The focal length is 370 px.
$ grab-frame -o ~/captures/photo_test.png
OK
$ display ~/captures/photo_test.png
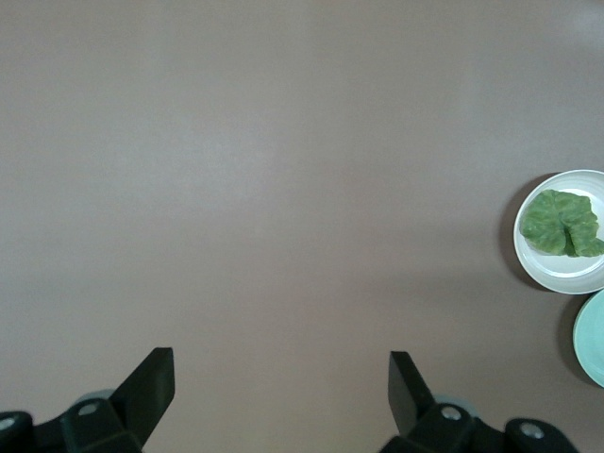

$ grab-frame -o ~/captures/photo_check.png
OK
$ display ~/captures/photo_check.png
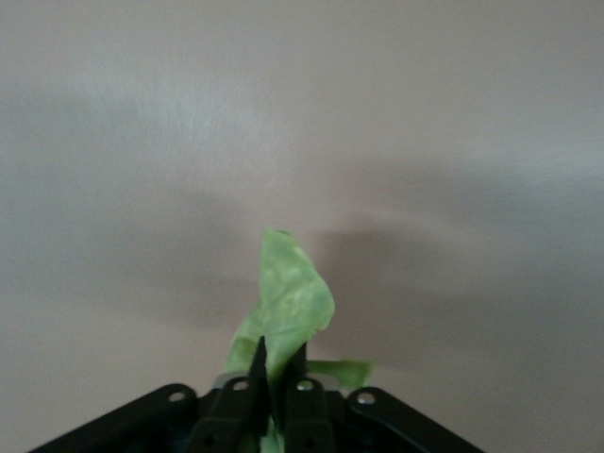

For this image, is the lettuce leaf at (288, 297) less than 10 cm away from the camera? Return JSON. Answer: {"value": false}
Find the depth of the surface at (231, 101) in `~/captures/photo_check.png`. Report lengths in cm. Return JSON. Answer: {"value_cm": 23.5}
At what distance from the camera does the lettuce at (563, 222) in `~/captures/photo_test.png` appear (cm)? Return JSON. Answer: {"value_cm": 58.4}
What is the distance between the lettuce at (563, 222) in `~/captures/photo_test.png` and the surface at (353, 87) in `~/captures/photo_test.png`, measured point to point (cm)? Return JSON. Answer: {"value_cm": 40.4}
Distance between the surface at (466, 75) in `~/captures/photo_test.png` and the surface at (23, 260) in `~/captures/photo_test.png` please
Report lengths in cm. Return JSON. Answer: {"value_cm": 83.3}
